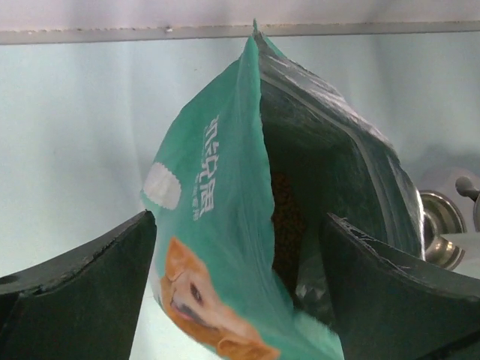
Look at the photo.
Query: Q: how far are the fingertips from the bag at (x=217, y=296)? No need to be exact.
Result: 0.06 meters
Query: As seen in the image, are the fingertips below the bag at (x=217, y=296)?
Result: no
